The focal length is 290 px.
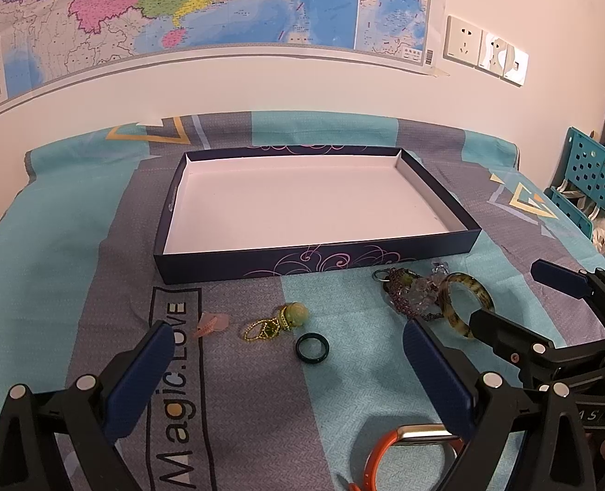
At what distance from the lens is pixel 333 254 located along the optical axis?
0.22 m

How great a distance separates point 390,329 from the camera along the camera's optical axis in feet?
0.64

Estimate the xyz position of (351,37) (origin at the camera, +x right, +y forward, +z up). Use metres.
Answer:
(0.082, 0.354, 0.325)

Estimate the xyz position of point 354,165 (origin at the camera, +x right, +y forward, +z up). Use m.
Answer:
(0.071, 0.373, 0.109)

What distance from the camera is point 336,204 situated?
305 millimetres

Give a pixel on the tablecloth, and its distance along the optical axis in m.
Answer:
[240, 428], 0.135 m

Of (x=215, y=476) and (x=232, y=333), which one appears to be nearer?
(x=215, y=476)

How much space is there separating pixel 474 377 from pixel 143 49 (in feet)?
1.62

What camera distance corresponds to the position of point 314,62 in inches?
14.79

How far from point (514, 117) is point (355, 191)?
0.53 metres

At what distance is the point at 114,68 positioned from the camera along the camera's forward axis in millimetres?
302

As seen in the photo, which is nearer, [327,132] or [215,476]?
[215,476]

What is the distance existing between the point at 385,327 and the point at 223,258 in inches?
5.04

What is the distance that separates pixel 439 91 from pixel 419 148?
0.402 ft

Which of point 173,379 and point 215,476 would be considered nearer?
point 215,476

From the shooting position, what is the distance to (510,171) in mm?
467

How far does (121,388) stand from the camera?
0.196 feet

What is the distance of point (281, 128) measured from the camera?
418mm
